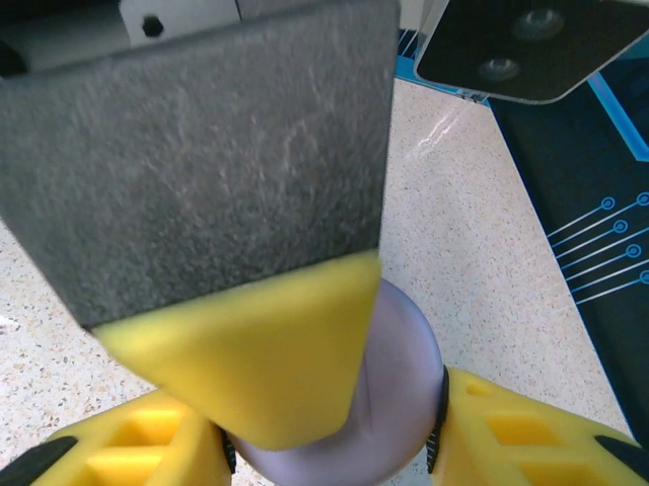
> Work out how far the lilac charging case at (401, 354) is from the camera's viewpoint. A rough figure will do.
roughly 3 inches
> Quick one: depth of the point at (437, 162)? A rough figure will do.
roughly 22 inches
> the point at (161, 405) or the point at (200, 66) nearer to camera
the point at (200, 66)
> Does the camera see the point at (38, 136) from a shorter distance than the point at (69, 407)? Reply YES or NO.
YES
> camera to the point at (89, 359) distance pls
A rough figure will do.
roughly 11 inches
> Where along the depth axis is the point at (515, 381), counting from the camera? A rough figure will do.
roughly 17 inches
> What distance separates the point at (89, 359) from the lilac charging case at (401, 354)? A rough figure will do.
roughly 11 inches
